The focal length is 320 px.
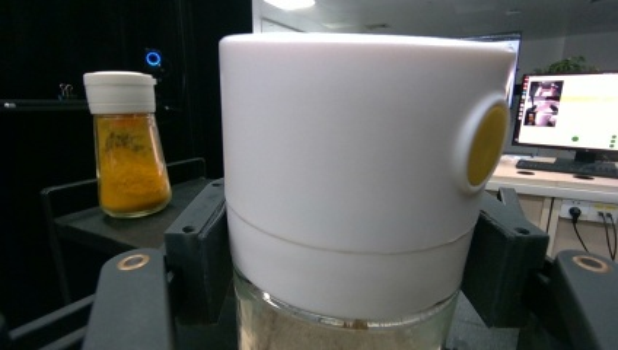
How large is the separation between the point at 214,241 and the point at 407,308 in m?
0.046

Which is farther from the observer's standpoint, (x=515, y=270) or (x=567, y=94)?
(x=567, y=94)

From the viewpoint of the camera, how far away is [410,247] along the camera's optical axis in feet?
0.198

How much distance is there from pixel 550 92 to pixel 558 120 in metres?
0.133

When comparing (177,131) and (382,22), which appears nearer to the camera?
(177,131)

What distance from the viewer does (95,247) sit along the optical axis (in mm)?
252

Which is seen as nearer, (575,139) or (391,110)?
(391,110)

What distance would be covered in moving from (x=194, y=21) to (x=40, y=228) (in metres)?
0.998

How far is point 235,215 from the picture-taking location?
7.2 centimetres

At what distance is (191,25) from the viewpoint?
1370 millimetres

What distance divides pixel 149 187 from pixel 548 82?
5.738ft

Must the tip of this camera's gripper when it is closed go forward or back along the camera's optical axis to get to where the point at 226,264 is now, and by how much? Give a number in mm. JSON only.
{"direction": "back", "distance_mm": 29}

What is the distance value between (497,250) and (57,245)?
34.5 centimetres

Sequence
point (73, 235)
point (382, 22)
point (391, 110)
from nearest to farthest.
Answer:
point (391, 110)
point (73, 235)
point (382, 22)

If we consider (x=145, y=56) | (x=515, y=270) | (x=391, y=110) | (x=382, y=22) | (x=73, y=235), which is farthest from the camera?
(x=382, y=22)

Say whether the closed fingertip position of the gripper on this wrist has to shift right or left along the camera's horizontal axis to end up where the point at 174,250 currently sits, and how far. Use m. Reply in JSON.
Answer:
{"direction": "left", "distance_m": 0.039}

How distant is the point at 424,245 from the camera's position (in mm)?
61

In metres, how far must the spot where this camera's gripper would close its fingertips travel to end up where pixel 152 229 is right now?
0.201

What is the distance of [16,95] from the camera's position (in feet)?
3.245

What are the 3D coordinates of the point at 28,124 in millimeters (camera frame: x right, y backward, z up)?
(-890, -999, 160)

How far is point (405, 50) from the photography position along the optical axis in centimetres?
4.7

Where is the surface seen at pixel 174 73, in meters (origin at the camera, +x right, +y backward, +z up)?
(-0.589, -1.382, 0.444)

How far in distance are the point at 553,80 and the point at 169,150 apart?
5.847 feet

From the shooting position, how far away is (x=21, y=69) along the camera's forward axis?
0.996m

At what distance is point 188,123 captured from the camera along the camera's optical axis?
1.428 meters

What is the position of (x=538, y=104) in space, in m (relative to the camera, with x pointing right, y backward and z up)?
(1.077, -1.475, 0.332)

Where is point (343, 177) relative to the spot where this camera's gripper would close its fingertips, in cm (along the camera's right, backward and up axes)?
(-0.3, 5.8, 0.6)
